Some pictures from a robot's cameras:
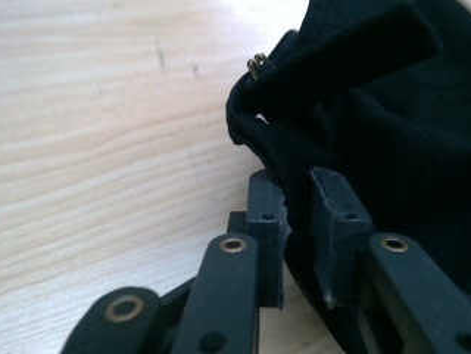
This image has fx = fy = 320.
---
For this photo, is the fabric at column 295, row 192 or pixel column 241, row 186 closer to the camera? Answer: The fabric at column 295, row 192.
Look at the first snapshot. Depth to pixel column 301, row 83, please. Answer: Roughly 110 mm.
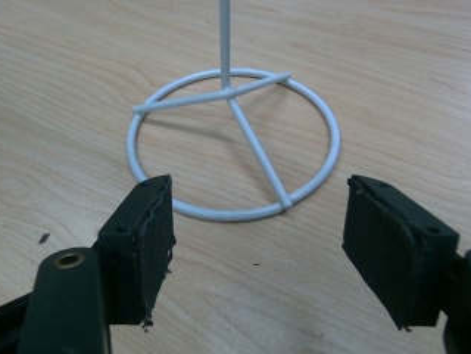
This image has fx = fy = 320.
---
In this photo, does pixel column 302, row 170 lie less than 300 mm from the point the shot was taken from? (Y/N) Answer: Y.
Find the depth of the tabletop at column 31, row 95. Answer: Roughly 242 mm.
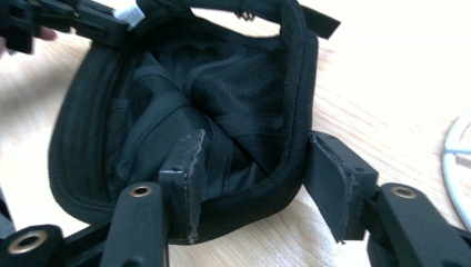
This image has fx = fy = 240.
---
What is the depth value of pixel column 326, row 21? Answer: Roughly 187 mm.
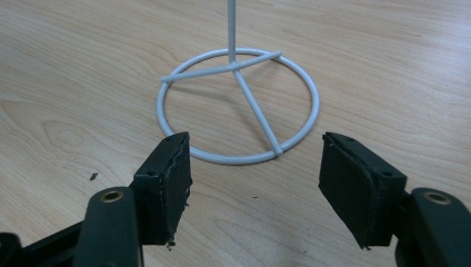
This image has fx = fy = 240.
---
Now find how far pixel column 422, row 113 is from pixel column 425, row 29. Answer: Roughly 143 mm.
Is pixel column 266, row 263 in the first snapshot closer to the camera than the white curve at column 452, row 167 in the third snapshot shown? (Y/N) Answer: Y.
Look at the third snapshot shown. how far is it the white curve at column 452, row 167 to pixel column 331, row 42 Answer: Roughly 131 mm.
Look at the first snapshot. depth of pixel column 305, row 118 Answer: Roughly 140 mm.
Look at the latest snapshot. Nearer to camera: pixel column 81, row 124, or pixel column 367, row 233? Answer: Pixel column 367, row 233.
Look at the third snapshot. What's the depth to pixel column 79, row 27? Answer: Roughly 195 mm.
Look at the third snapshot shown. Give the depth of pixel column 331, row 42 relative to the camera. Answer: Roughly 211 mm.
